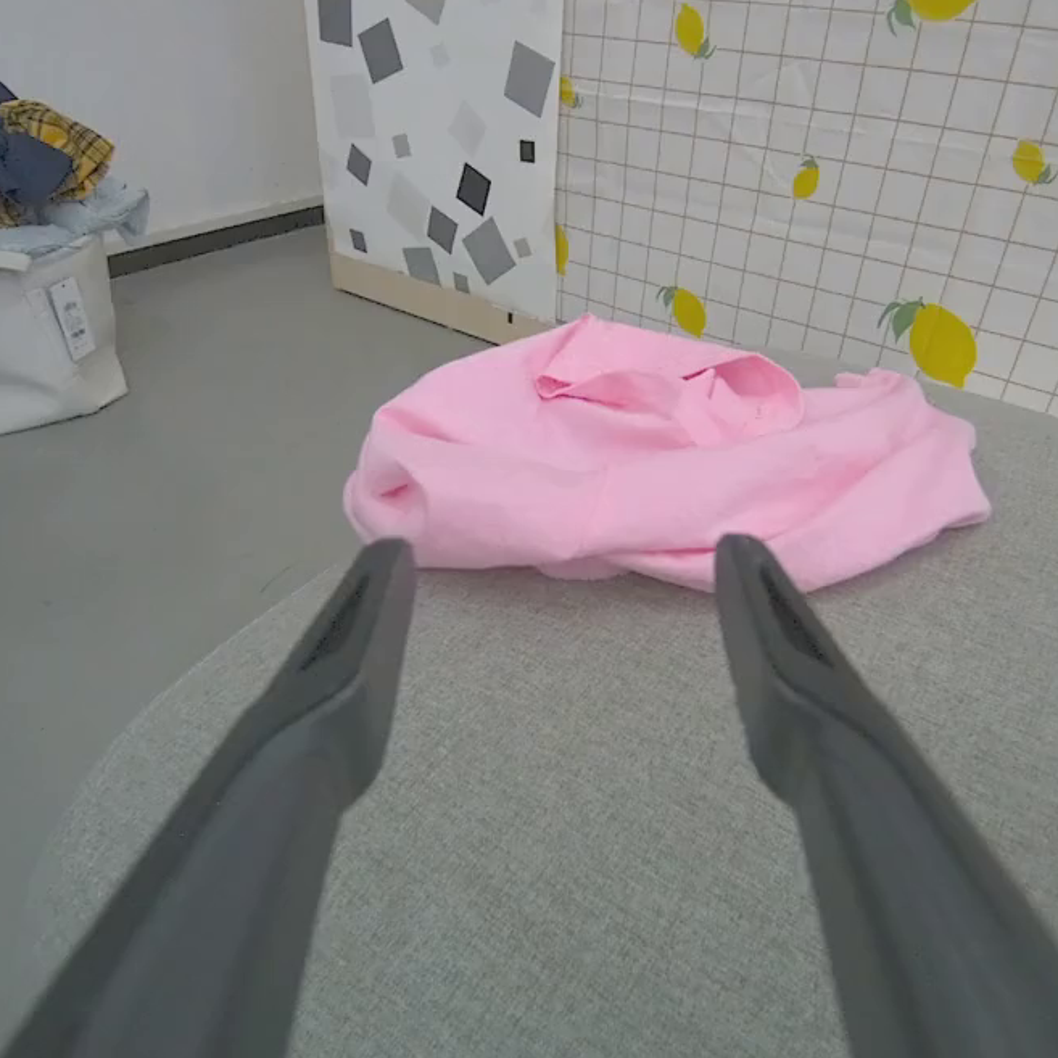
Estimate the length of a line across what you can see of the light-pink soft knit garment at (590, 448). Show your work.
Physical size ≈ 26.2 cm
Endpoints: (371, 430), (976, 480)
Apparent size = √((976 - 371)² + (480 - 430)²) = 607 px
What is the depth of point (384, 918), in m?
0.216
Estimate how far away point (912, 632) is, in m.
0.291
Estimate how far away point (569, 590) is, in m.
0.318
